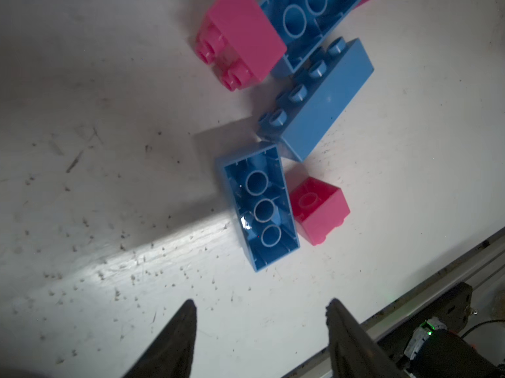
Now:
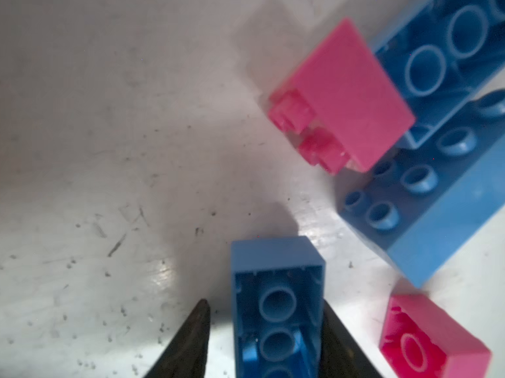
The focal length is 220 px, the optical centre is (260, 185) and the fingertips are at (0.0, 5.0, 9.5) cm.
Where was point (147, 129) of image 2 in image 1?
[94, 58]
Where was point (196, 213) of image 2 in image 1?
[144, 133]
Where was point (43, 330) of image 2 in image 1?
[4, 247]
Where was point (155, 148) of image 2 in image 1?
[103, 75]
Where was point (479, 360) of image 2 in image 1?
[342, 196]
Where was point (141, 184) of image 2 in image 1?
[93, 107]
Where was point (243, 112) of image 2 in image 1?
[176, 49]
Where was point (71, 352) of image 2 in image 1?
[35, 265]
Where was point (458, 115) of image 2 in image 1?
[317, 53]
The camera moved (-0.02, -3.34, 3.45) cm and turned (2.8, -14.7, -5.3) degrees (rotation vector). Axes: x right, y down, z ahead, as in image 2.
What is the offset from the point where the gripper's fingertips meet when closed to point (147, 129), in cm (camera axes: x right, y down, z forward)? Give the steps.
Same point in image 1: (94, 58)
Lens distortion: small, but non-square pixels can throw off triangulation
Depth by eye ≈ 7.9 cm
Right of the camera = (x - centre x) * depth / focal length = (147 - 260) * 7.9 / 220 = -4.1 cm
Down from the camera = (y - centre y) * depth / focal length = (129 - 185) * 7.9 / 220 = -2.0 cm
From the fingertips = (right, down, depth) - fingertips = (-4.1, -2.0, 7.9) - (0.0, 5.0, 9.5) = (-4.1, -7.0, -1.6) cm
Between the fingers? no
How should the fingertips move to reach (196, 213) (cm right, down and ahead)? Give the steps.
Same point in image 1: (144, 133)
Lens distortion: small
With the camera's turn undone = (144, 133) rotated by (-2.8, 14.7, 5.3) degrees = (214, 141)
Disparity in y = 141 - 213 = -72 px
Pixels from centre = 141 - 185 = -44 px
Depth = (focal length * move down - pixels from centre * move ahead) / disparity = (220 * (-3.34) - (-44) * 3.45) / (-72) = (-734.8 - (-151.8)) / (-72) = -583 / (-72) = 8.1 cm
Right of the camera = (x - centre x) * depth / focal length = (196 - 260) * 8.1 / 220 = -2.4 cm
Down from the camera = (y - centre y) * depth / focal length = (213 - 185) * 8.1 / 220 = 1.0 cm
From the fingertips = (right, down, depth) - fingertips = (-2.4, 1.0, 8.1) - (0.0, 5.0, 9.5) = (-2.4, -4.0, -1.4) cm
Between the fingers? no
